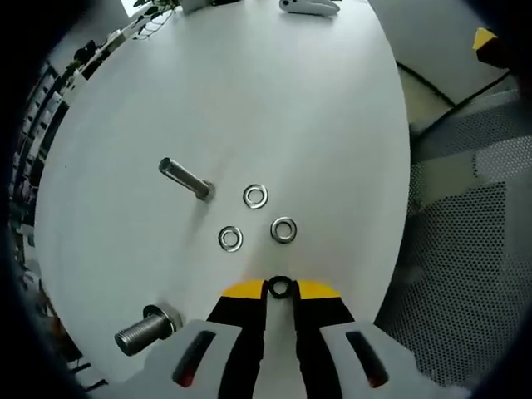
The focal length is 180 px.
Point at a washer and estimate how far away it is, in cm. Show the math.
Location: (283, 220)
Edge pixels: (270, 230), (296, 230)
Span in the image = 296 - 270 = 26 px
Physical span ≈ 1.9 cm
Depth = focal length * physical span / span in the image = 180 * 1.9 / 26 = 13.2 cm
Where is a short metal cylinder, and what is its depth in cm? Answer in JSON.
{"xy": [169, 166], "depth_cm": 8.0}
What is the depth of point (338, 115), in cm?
15.3
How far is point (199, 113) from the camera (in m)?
0.156
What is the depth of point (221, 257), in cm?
12.9
